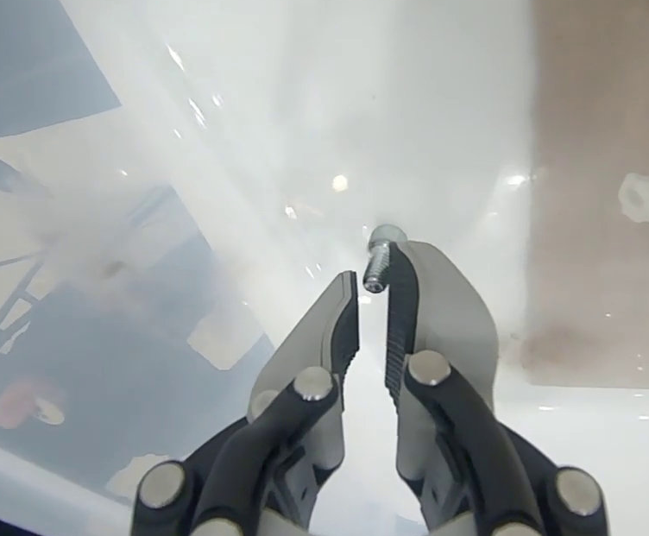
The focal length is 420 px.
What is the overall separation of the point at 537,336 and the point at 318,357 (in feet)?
0.334

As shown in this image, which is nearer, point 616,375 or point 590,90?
point 590,90

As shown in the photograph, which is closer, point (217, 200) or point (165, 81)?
point (165, 81)

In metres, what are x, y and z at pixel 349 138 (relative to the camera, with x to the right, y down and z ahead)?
(0.009, -0.036, 0.114)

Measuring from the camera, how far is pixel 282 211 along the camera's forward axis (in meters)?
0.140

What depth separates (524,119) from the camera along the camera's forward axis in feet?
0.319

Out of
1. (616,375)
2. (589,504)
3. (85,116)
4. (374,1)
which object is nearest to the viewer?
(589,504)

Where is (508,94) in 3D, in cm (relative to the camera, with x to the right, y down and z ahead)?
(4.4, -4.1, 9.4)

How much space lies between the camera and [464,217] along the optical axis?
0.123m

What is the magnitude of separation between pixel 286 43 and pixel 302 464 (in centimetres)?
9.4

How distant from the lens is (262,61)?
10.4 cm

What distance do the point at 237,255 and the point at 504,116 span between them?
10.4 centimetres

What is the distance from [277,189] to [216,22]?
49 millimetres

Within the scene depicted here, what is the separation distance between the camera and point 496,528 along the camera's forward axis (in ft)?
0.190

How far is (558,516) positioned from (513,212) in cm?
8.1

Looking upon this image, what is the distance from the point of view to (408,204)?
0.409ft

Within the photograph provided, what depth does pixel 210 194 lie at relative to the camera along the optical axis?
0.464ft

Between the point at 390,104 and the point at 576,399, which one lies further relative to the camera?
the point at 576,399

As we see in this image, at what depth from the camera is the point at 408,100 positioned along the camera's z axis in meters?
0.102

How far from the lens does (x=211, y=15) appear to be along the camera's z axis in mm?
100

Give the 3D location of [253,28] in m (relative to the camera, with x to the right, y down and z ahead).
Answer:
(-0.016, -0.057, 0.099)

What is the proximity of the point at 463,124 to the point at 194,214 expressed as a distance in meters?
0.092

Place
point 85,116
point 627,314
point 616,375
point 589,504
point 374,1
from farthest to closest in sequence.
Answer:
1. point 616,375
2. point 627,314
3. point 85,116
4. point 374,1
5. point 589,504
